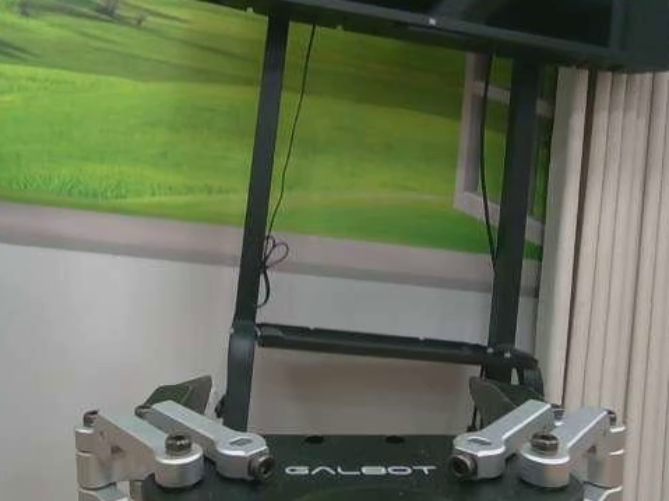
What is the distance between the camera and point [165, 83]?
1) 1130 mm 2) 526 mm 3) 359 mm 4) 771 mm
1) 1130 mm
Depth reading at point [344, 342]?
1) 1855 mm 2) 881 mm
2) 881 mm
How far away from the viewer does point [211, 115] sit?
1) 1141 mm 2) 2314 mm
1) 1141 mm
